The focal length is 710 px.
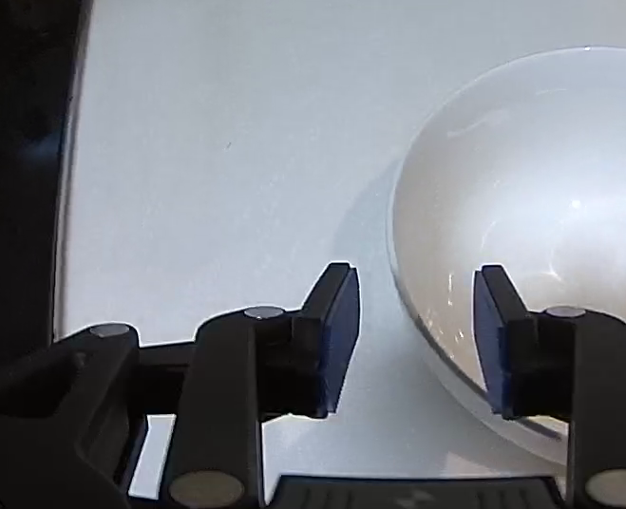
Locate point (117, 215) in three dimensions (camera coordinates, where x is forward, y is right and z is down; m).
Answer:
(0.316, -0.088, -0.015)

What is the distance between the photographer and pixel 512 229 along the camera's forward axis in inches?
10.28

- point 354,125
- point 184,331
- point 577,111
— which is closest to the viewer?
point 577,111

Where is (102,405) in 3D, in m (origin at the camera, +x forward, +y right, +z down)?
(0.085, -0.026, 0.019)

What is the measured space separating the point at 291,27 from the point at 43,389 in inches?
12.43

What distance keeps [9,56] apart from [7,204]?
113 mm

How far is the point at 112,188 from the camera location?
0.325m

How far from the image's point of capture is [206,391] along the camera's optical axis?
3.44 inches

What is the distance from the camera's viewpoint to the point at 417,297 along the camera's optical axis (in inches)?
8.60

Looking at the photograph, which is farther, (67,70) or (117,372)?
(67,70)

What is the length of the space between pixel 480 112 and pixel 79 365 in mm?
181

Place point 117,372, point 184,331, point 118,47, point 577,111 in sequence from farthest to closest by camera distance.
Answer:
point 118,47, point 184,331, point 577,111, point 117,372

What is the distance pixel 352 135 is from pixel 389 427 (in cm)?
14.0

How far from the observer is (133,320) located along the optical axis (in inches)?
11.25

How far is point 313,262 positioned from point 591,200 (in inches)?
4.43

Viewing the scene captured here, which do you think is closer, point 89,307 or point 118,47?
point 89,307

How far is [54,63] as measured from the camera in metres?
0.373

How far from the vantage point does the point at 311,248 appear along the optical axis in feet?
0.971

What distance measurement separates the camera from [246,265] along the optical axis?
294 mm

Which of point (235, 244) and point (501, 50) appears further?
point (501, 50)

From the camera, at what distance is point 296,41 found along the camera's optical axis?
1.201ft

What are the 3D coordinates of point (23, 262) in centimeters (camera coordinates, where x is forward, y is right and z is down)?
(30.0, -12.8, 0.8)

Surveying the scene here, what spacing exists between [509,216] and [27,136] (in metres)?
0.237
